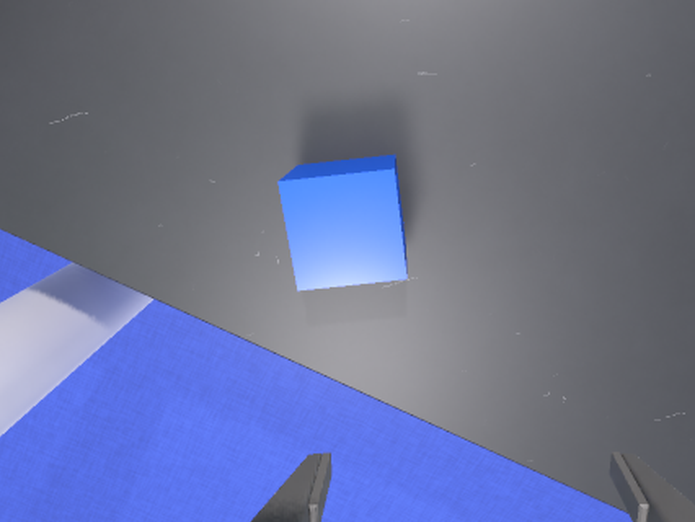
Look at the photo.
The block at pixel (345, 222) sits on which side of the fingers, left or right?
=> Left
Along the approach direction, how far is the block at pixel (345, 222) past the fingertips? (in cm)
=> 18.4 centimetres
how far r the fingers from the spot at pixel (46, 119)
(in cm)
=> 32.6 centimetres
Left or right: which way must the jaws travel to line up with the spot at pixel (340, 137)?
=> Left
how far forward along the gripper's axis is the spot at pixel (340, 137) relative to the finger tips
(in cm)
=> 24.0 centimetres
